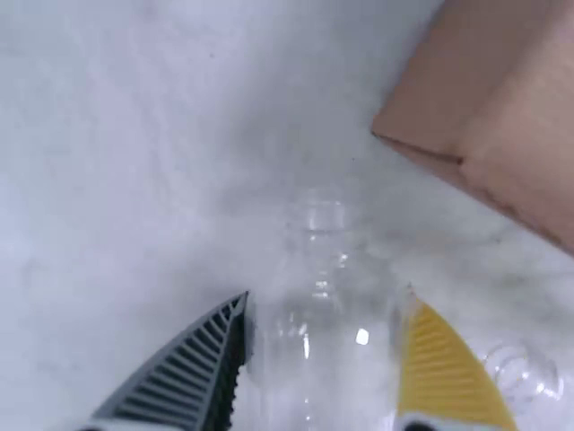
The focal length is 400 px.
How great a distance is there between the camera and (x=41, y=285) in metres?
0.145

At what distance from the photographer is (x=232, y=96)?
0.129 metres

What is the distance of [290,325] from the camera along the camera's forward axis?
0.431 ft

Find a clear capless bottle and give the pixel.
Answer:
(316, 235)

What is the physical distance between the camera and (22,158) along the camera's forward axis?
132mm

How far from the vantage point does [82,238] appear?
0.141 meters

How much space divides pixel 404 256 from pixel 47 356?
14.0cm

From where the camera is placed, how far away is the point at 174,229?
142 millimetres

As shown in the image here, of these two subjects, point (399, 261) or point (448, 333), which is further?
point (399, 261)

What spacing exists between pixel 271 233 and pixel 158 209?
0.040m

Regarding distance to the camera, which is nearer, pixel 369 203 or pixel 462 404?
pixel 462 404

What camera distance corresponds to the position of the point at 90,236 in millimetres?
141

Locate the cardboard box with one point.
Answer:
(503, 117)

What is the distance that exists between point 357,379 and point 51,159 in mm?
123

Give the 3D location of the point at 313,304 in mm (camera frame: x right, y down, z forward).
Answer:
(8, 28, 131)

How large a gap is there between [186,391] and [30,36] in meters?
0.112

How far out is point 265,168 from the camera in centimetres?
13.7

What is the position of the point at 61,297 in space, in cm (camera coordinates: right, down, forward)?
(-8.2, 2.9, 14.7)
